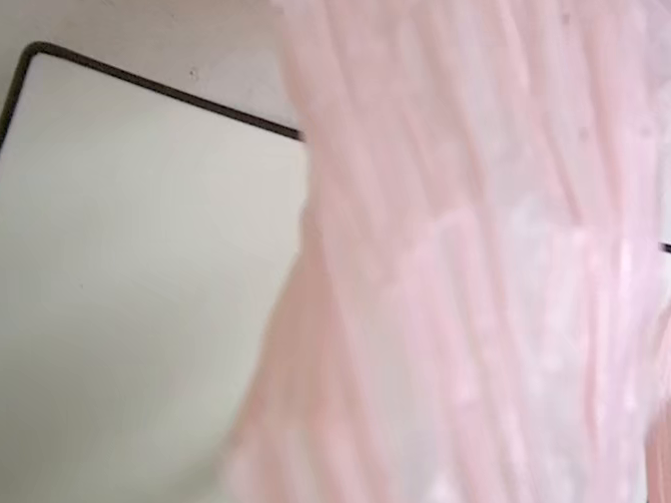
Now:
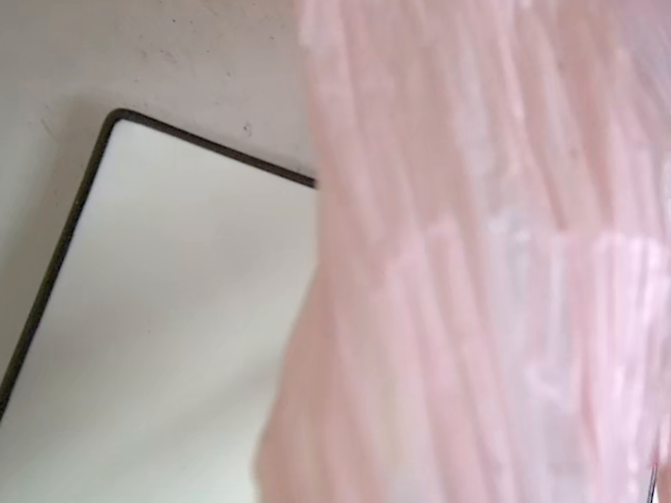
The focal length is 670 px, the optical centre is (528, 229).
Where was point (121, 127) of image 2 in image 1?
[38, 61]
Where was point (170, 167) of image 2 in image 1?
[95, 98]
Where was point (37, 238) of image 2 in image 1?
out of view
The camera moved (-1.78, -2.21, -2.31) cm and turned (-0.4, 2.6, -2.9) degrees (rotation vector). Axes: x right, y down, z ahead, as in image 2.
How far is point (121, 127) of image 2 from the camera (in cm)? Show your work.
Match in image 1: (38, 61)
Lens distortion: small, but non-square pixels can throw off triangulation
Estimated depth ≈ 19.7 cm
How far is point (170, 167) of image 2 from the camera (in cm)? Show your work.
Match in image 1: (95, 98)
Lens distortion: small, but non-square pixels can throw off triangulation
Estimated depth ≈ 20.6 cm
